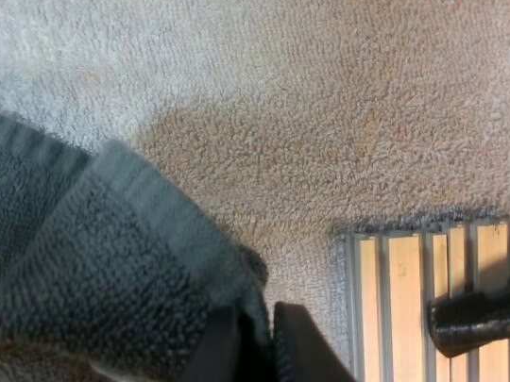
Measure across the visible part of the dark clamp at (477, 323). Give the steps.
True size ≈ 2.1 cm
Opposite edges: (472, 292), (481, 345)
Size in pixels = √((481 − 472)² + (345 − 292)²) = 54 px
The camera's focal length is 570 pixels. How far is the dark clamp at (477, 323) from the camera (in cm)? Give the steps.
Distance from the camera = focal length × true size / size in pixels = 570 × 2.1 / 54 = 22.2 cm
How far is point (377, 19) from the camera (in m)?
0.238
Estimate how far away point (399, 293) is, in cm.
23.5
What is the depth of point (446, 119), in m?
0.243
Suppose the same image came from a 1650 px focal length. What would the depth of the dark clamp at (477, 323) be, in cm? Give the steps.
Distance from the camera = focal length × true size / size in pixels = 1650 × 2.1 / 54 = 64.2 cm
